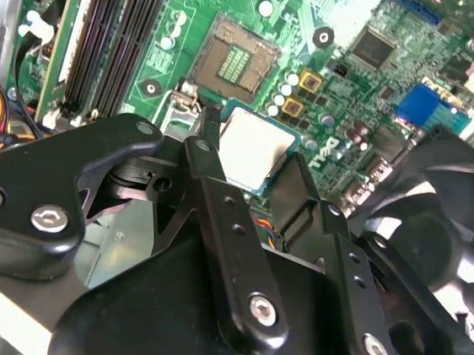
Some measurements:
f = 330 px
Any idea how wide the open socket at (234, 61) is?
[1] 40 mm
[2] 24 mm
1
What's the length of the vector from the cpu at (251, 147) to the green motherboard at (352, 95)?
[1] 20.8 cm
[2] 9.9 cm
2
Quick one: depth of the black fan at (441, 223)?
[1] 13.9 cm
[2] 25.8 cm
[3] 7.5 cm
1
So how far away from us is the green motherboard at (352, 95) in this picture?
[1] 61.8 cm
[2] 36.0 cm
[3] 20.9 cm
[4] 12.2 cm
3
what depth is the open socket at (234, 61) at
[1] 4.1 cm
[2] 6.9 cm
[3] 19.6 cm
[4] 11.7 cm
3
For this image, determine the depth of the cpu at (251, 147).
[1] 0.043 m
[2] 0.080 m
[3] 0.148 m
3
